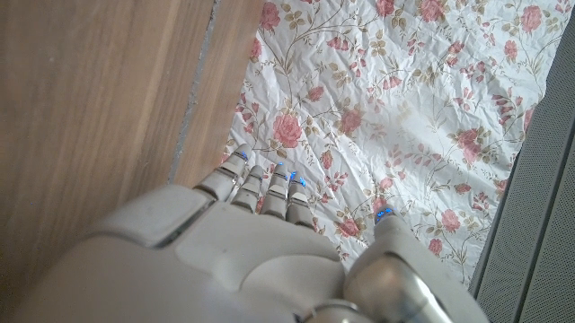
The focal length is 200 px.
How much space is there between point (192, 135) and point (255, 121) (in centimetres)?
24.4

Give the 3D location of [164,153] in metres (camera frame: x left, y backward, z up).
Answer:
(0.143, -0.227, 0.015)

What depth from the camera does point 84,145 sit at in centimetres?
12.8

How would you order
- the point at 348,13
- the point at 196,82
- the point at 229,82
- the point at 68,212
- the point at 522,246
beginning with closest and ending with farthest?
the point at 68,212
the point at 196,82
the point at 229,82
the point at 348,13
the point at 522,246

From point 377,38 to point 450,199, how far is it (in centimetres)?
47.7

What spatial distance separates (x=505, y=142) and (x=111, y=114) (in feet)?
2.854

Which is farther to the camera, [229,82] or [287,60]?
[287,60]

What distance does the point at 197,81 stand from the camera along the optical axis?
0.843ft

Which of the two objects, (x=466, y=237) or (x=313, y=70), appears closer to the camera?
(x=313, y=70)

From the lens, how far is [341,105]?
53.6 centimetres

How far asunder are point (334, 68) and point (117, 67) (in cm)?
48.1

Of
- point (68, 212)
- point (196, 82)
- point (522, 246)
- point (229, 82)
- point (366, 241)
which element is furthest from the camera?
point (522, 246)

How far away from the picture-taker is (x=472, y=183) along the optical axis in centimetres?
59.4

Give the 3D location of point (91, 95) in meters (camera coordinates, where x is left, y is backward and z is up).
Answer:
(0.122, -0.123, 0.041)

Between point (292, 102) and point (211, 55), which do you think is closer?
point (211, 55)

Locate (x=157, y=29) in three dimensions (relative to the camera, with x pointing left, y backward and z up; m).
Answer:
(0.108, -0.163, 0.105)

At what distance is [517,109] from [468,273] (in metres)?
0.463

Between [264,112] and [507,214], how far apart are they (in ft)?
4.814

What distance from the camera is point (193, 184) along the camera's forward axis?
353 mm

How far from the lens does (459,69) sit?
21.42 inches

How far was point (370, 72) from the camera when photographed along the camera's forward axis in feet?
1.736

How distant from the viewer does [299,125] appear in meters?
0.535

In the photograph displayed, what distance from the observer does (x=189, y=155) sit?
0.296 metres
